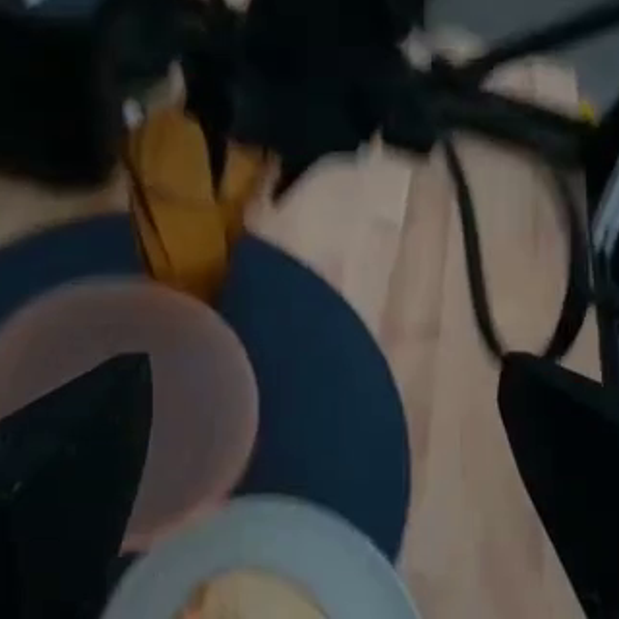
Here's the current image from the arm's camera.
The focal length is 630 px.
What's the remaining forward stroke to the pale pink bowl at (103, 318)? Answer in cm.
31.3cm.
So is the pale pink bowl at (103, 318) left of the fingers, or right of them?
Left.
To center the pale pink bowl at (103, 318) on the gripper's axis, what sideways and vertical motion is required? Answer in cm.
Left: 13.8cm, then down: 12.5cm.
